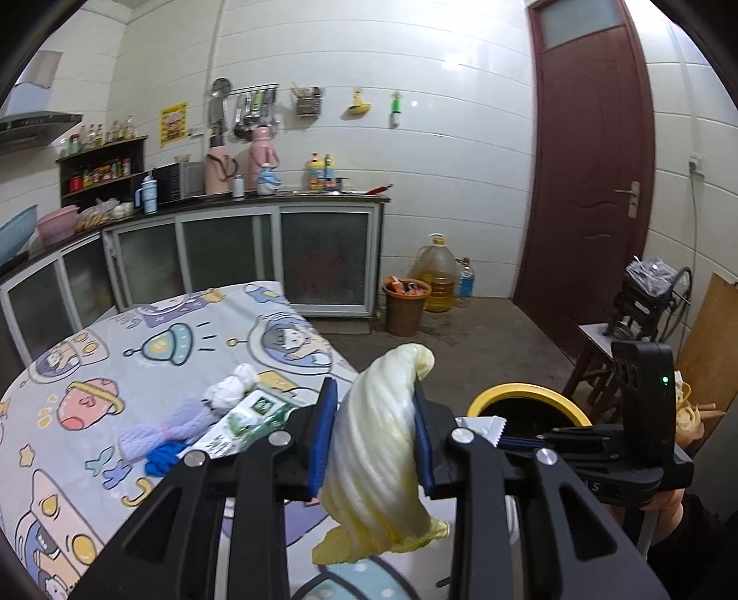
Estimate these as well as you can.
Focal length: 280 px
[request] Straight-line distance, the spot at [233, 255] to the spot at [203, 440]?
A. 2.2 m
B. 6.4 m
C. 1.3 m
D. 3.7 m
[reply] C.
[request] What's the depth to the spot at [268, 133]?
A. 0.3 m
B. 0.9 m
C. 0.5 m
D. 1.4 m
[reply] D.
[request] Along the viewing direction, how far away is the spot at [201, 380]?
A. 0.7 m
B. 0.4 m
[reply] B.
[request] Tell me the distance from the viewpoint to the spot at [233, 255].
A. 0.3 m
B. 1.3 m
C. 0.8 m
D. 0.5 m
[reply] B.
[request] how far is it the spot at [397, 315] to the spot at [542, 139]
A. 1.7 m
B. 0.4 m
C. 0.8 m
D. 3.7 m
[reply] A.
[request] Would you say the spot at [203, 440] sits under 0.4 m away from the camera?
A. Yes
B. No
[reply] A.
